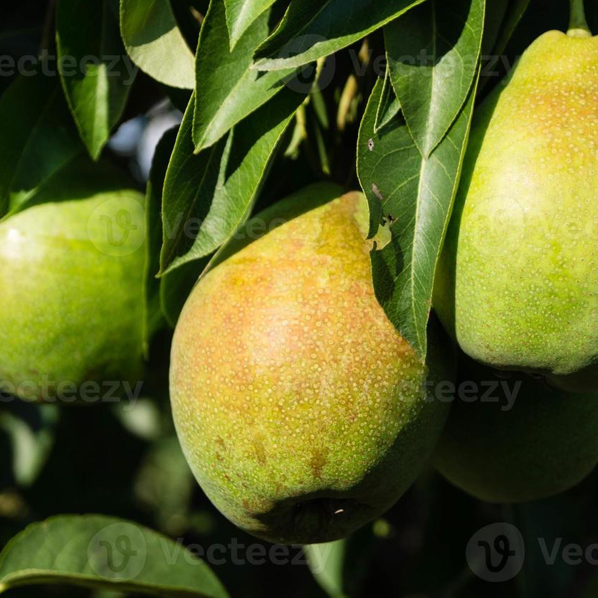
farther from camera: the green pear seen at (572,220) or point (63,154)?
Farther: point (63,154)
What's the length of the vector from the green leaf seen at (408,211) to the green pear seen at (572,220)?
About 1.8 in apart.
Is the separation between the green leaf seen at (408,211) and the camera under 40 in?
Yes.
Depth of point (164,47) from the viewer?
About 18.7 in from the camera.
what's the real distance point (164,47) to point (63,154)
Estimated: 3.2 in.
